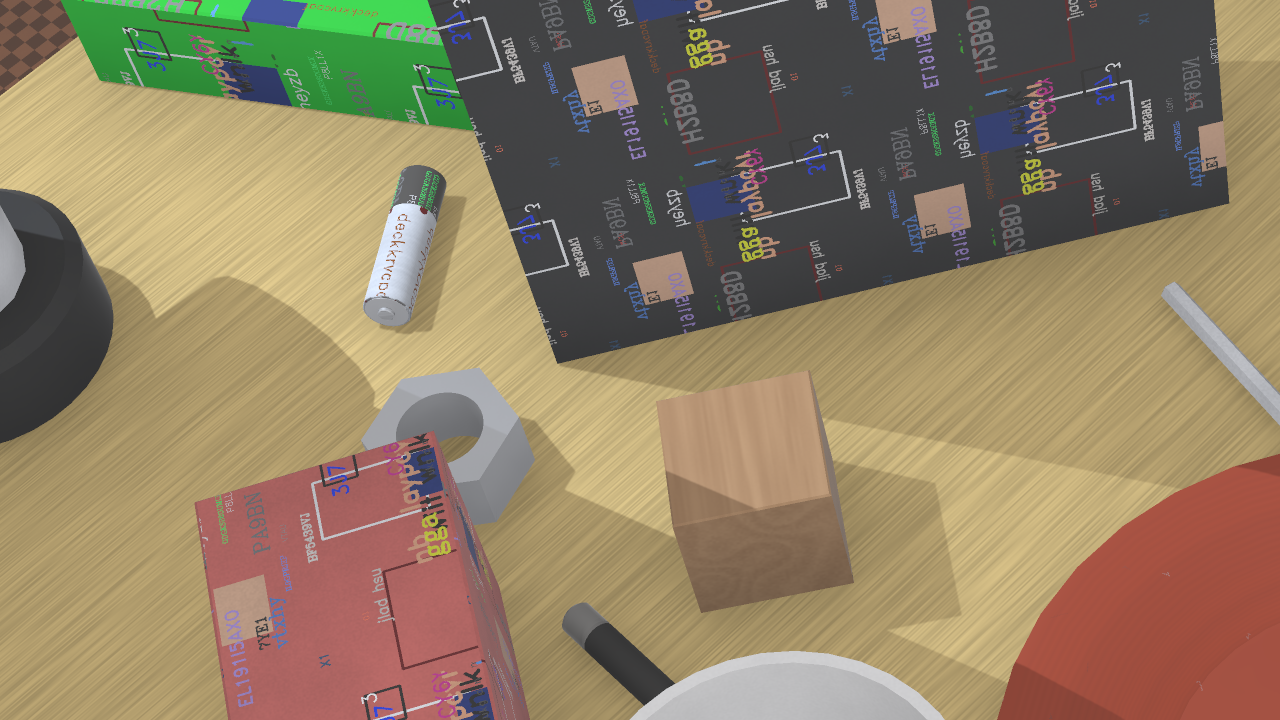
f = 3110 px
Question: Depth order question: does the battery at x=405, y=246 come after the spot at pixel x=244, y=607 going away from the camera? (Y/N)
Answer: Y

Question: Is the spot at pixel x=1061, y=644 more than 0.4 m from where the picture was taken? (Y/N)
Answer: Y

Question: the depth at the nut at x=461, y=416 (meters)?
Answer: 0.865 m

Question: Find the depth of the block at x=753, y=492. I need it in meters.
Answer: 0.790 m

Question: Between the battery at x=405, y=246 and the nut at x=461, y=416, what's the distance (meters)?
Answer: 0.064 m

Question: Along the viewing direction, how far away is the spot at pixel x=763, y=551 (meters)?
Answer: 0.801 m

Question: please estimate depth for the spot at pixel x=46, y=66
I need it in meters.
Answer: 0.998 m

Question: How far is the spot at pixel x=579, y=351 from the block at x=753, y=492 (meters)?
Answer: 0.105 m

